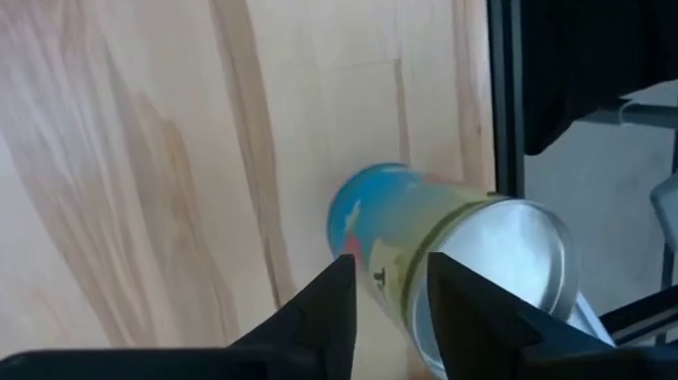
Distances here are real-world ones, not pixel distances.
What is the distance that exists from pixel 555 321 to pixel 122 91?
17.6cm

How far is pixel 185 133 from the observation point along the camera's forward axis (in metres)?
0.18

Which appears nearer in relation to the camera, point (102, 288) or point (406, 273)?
point (406, 273)

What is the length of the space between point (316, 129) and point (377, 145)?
0.111 feet

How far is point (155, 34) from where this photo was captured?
6.61 inches

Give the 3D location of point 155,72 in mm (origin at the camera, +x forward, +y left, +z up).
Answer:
(170, 78, 50)

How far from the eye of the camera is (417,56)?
8.02 inches

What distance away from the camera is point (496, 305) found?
0.07 m

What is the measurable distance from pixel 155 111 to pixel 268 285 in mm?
98

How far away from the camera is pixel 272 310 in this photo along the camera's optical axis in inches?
8.02

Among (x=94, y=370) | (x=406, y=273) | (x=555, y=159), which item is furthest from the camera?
(x=555, y=159)

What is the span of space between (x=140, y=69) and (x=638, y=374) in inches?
7.34

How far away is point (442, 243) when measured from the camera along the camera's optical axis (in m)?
0.12

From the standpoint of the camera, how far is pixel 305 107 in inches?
7.53

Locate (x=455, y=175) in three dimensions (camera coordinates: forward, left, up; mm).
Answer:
(222, -67, 8)

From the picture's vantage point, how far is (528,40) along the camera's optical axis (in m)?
0.21

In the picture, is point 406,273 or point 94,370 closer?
point 94,370
